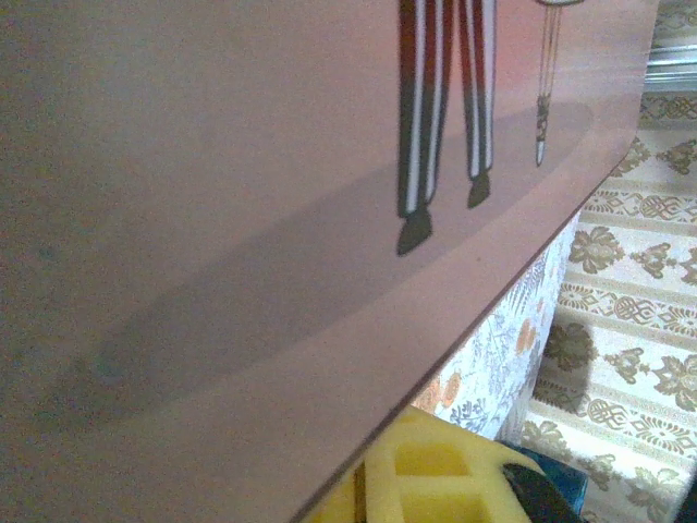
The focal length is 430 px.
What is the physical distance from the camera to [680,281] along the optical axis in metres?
0.533

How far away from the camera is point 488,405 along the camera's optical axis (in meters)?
0.392

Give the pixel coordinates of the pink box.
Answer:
(273, 218)

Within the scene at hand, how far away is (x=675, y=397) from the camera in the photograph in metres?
0.514

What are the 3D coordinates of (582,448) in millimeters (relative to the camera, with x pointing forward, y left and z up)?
(557, -305, -247)

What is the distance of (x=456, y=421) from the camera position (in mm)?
329

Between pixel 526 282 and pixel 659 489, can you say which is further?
pixel 659 489

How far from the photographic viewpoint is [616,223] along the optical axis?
1.917 ft

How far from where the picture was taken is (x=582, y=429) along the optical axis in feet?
1.841

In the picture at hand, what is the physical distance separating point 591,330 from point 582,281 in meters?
0.069

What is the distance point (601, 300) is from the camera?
1.896ft

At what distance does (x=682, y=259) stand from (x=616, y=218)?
93 mm

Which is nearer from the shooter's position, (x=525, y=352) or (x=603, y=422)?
(x=525, y=352)

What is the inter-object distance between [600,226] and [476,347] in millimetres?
388

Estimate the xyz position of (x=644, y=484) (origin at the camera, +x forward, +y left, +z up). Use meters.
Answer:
(0.515, -0.358, -0.272)

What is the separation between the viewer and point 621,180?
59.2 cm

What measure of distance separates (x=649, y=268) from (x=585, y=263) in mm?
76

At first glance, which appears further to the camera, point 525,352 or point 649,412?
point 649,412
